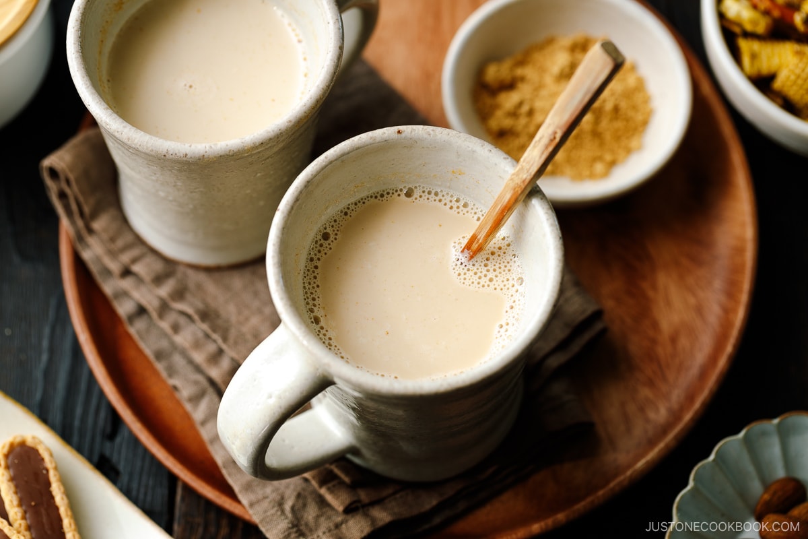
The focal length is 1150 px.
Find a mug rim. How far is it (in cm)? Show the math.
Pixel: (392, 382)
Opposite edges: (271, 227), (545, 324)
Apparent span = sqrt((545 - 271)^2 + (324 - 227)^2) = 291 px
Actual span ≈ 8.3 cm
Distance from the camera = focal length * actual span / apparent span = 1150 * 8.3 / 291 = 32.8 cm
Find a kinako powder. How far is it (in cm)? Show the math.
Pixel: (540, 89)
Opposite edges: (477, 81), (642, 133)
Apparent span = sqrt((642 - 477)^2 + (133 - 81)^2) = 173 px
Actual span ≈ 7.0 cm
Distance from the camera = focal length * actual span / apparent span = 1150 * 7.0 / 173 = 46.5 cm
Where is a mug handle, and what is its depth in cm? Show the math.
Pixel: (275, 409)
Opposite edges: (268, 336), (287, 477)
Apparent span = sqrt((287 - 268)^2 + (477 - 336)^2) = 142 px
Actual span ≈ 4.2 cm
Distance from the camera = focal length * actual span / apparent span = 1150 * 4.2 / 142 = 34.0 cm
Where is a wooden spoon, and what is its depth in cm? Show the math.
Pixel: (549, 139)
Opposite edges: (467, 259), (614, 45)
Apparent span = sqrt((614 - 467)^2 + (259 - 45)^2) = 260 px
Actual span ≈ 7.3 cm
Distance from the camera = focal length * actual span / apparent span = 1150 * 7.3 / 260 = 32.3 cm
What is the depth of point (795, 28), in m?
0.466
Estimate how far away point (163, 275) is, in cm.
43.8
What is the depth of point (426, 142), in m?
0.358
